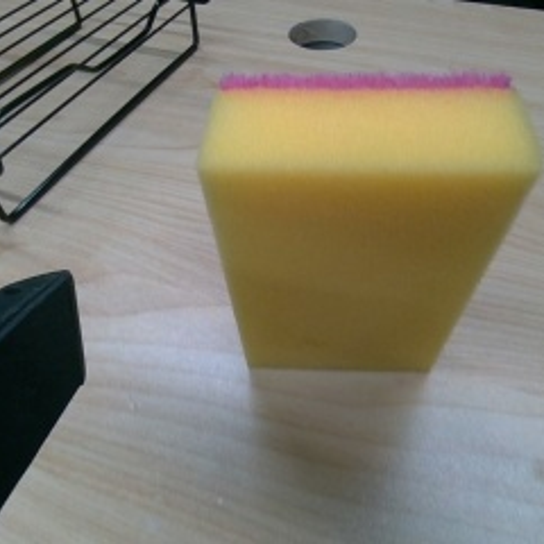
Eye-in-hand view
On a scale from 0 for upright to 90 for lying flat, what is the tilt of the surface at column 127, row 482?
90 degrees
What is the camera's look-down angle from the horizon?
51 degrees
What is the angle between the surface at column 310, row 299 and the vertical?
8 degrees
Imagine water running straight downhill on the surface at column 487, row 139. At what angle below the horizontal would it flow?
8 degrees
